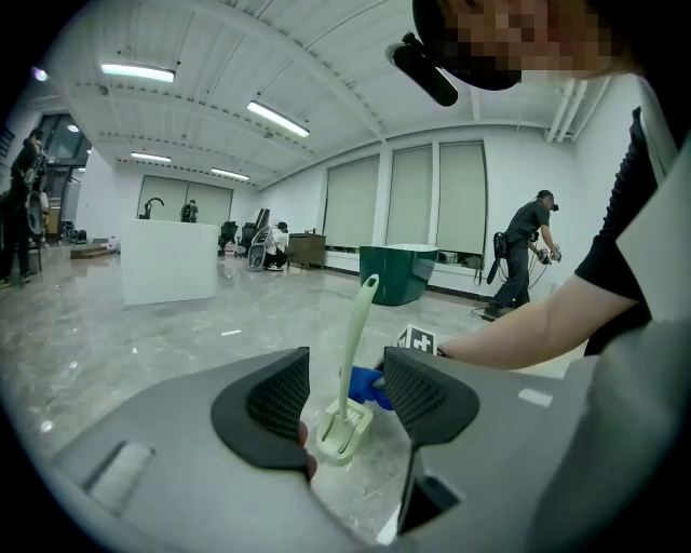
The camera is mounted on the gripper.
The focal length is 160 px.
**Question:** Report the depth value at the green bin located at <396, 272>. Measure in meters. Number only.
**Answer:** 1.32

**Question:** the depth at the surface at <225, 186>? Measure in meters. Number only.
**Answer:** 4.73

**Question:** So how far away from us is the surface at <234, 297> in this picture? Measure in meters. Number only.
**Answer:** 1.15

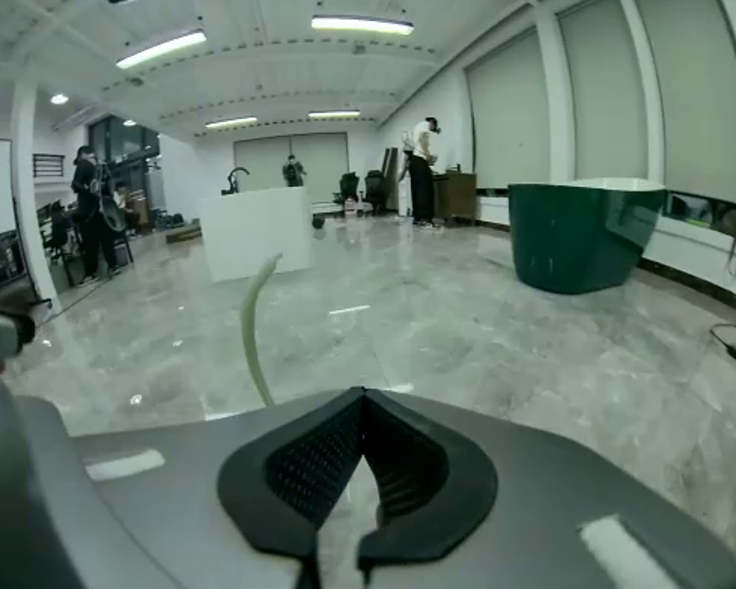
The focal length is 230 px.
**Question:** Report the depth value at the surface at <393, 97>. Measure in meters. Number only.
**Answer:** 4.09

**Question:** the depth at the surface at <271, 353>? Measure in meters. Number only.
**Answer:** 0.72

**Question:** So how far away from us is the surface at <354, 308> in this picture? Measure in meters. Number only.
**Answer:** 0.99

